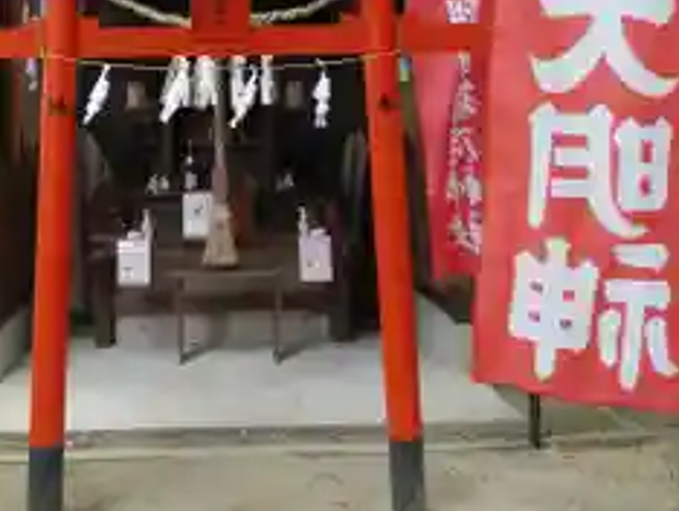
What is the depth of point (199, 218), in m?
9.562
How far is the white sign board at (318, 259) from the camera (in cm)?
953.1
